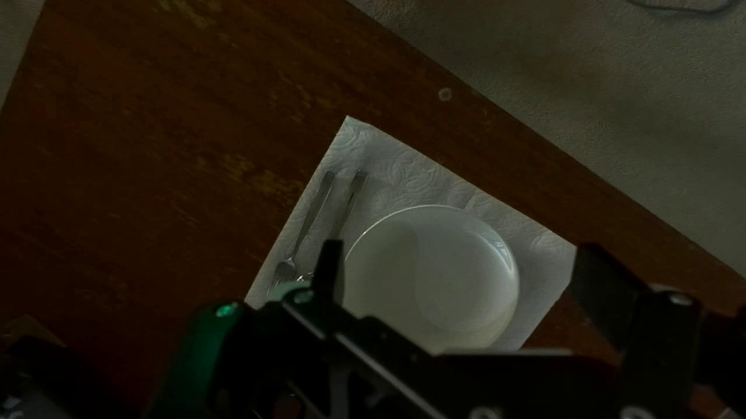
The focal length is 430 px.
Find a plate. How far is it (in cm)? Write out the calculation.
Location: (434, 273)
Opposite edges: (359, 237), (513, 314)
Size in pixels = sqrt((513 - 359)^2 + (314 - 237)^2) = 172 px
Actual size ≈ 22.1 cm
Distance = focal length * actual size / size in pixels = 430 * 22.1 / 172 = 55.2 cm
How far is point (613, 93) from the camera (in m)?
1.22
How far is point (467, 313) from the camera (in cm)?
55.5
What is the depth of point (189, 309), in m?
0.56
